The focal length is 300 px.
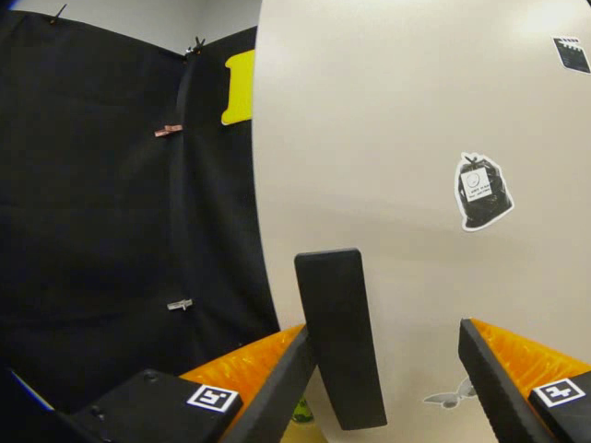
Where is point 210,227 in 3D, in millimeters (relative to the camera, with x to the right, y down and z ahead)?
(-277, 27, 955)

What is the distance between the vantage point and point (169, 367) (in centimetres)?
83.5

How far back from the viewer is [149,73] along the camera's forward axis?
2.905 feet

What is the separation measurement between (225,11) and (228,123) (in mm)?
639

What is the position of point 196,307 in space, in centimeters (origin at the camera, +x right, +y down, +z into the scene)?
(-35.5, 33.1, 96.8)

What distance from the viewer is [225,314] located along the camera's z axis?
0.976 m

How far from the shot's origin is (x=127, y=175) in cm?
84.3

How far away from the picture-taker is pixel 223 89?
90.0 centimetres

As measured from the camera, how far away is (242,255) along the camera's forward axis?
919mm

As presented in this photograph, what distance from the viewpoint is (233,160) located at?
901mm

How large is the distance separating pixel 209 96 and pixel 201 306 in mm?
797

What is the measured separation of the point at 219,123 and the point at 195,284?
1.951 feet

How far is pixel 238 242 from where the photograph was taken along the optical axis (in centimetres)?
91.9

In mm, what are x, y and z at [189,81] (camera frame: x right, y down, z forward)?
(-434, -562, 965)

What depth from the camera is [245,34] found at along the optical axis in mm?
856

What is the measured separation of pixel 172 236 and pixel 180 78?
65.8 centimetres

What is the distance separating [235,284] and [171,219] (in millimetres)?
317
